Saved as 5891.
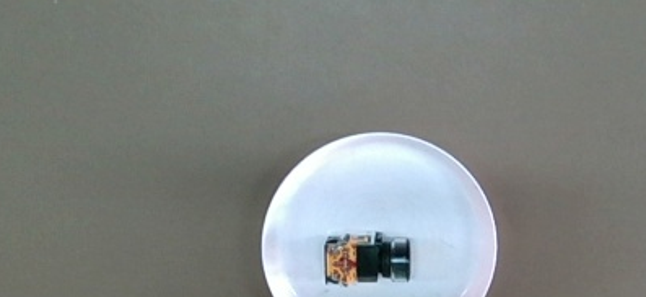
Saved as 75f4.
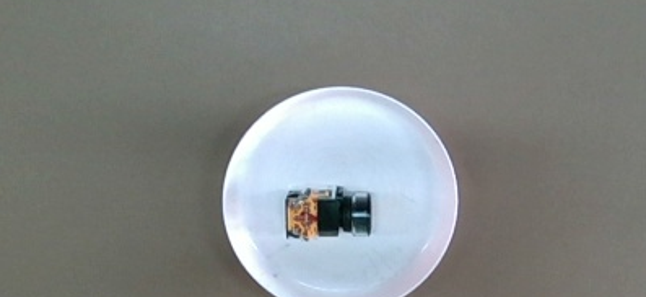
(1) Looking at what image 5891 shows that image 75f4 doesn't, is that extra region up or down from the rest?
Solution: Up
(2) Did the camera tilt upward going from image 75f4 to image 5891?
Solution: Yes
